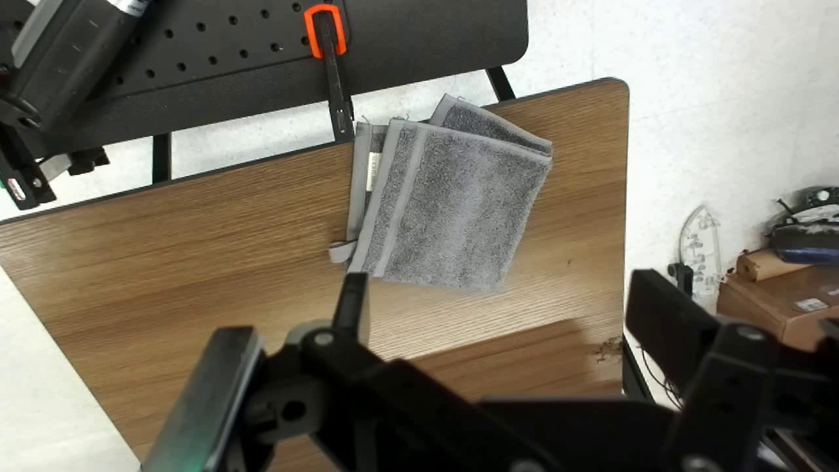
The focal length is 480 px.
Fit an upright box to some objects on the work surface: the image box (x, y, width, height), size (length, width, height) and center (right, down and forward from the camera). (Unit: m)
- gray towel: [429, 94, 124, 63]; [0.115, 0.027, 0.022]; [0.070, -0.103, 0.449] m

